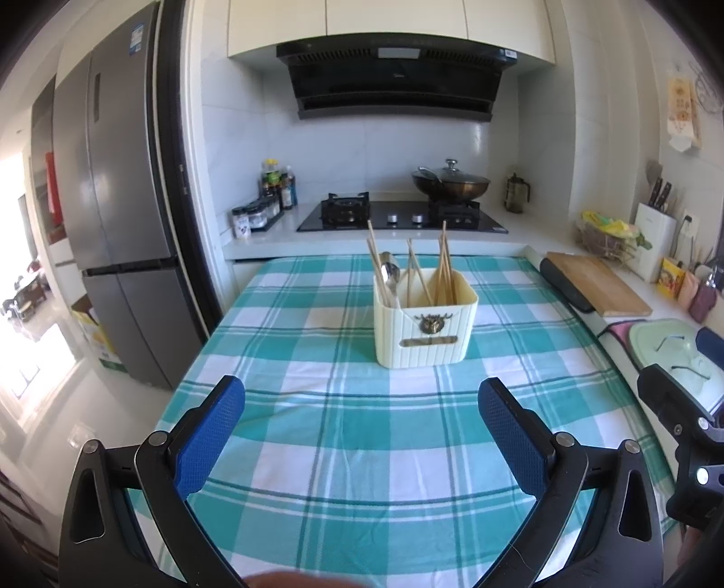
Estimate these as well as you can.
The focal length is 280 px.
**Question:** Calculate the distance from the metal spoon at [389, 272] to the green checked tablecloth at [362, 452]. Report lengths in centimetres. Tell me briefly.
**Answer:** The distance is about 30.6 cm.

**Question:** How much distance lies between pixel [266, 363] and pixel [380, 269], point to point (centimetres)? Tell me briefly.
**Answer:** The distance is about 26.9 cm.

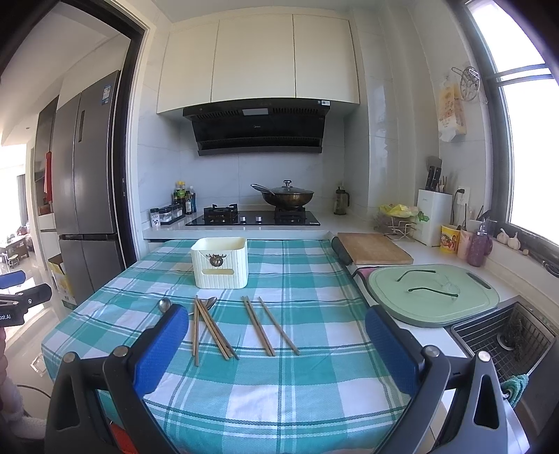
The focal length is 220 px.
**Question:** Calculate the distance from the wooden cutting board at [374, 248] to the wok at [287, 199]. Report lengths in centimetres. Tell me briefly.
**Answer:** The distance is about 61.1 cm.

**Question:** How much distance lies between the green board at [433, 295] and pixel [311, 423], point to point (centimetres)? Tell me briefly.
**Answer:** The distance is about 39.2 cm.

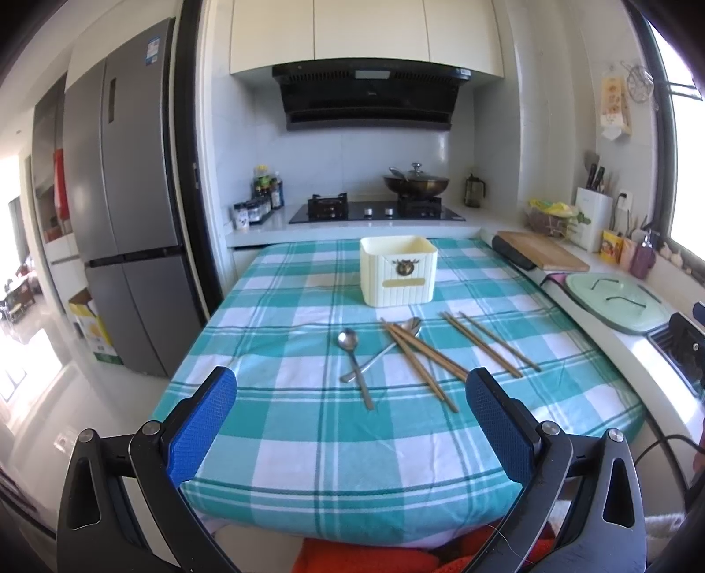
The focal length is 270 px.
**Question:** Calculate the distance from the cream utensil holder at [399, 277] to the metal spoon at [354, 360]. Report lengths in centimetres. Tell me briefly.
**Answer:** The distance is about 21.5 cm.

**Question:** How much distance lies between the teal checked table at [273, 423] and the fridge at [128, 229], point to point (centimetres)? Tell me briefly.
**Answer:** The distance is about 115.6 cm.

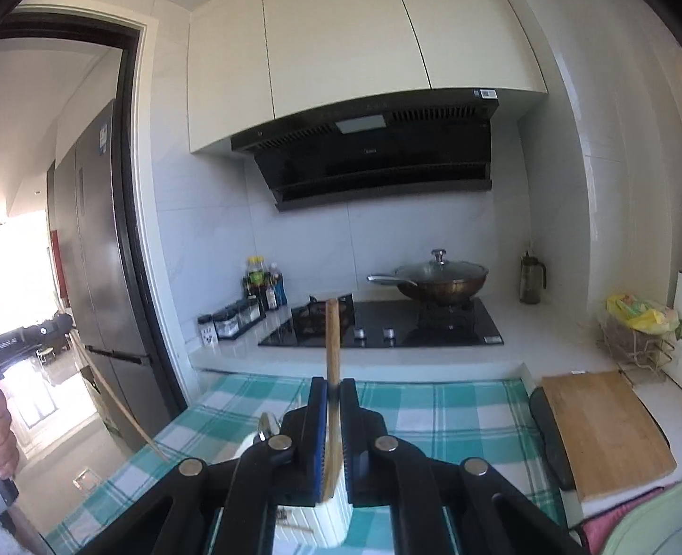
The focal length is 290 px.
**Question:** Calculate the distance from the tablecloth at [431, 407] to the white ribbed utensil holder at [332, 525]. Report lengths in centimetres. Tell me briefly.
**Answer:** The distance is about 37.9 cm.

**Question:** How much distance lies between the lidded wok at [440, 279] and pixel [264, 261], point to point (centimetres)? Tell me briefly.
**Answer:** The distance is about 88.5 cm.

